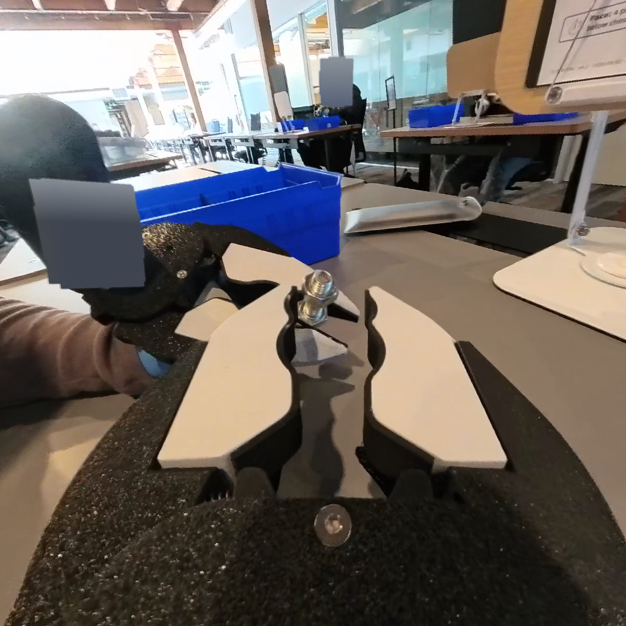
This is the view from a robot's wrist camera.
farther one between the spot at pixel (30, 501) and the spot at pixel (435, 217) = spot at pixel (435, 217)
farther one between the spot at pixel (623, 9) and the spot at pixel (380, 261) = spot at pixel (380, 261)
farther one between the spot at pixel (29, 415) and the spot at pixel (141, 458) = spot at pixel (29, 415)
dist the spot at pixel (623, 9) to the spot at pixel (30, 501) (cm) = 52.5
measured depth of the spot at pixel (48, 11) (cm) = 488.4
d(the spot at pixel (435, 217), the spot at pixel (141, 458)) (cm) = 47.9
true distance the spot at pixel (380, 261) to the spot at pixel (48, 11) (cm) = 747.2
